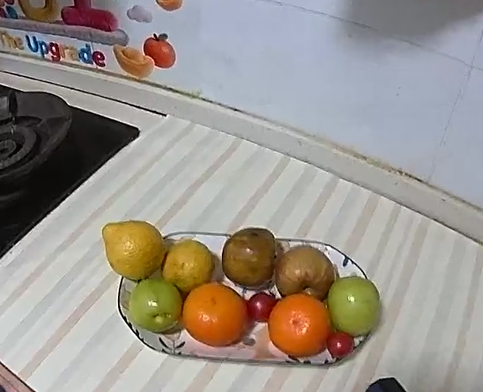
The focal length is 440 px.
Which lies at a shorter distance from the camera: the point at (139, 108) or the oval plate at (237, 351)? Answer in a sentence.

Looking at the point at (139, 108) and the oval plate at (237, 351), what sits nearer the lens is the oval plate at (237, 351).

Which lies at a shorter distance from the camera: the point at (233, 277) or the point at (428, 152)? Answer in a sentence.

Looking at the point at (233, 277) and the point at (428, 152), what sits nearer the lens is the point at (233, 277).

Which lies at a shorter distance from the camera: the point at (234, 147) or the point at (42, 318)? Answer in a sentence.

Looking at the point at (234, 147) and the point at (42, 318), what sits nearer the lens is the point at (42, 318).

Estimate the true distance between the oval plate at (237, 351) and the point at (139, 108). Answer in a sentence.

From the oval plate at (237, 351) to the point at (139, 108) it is 487 millimeters.

